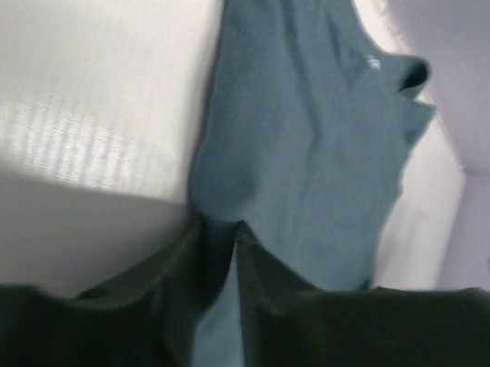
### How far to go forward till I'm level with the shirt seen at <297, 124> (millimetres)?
56 millimetres

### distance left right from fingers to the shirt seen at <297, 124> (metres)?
Right 0.042 metres

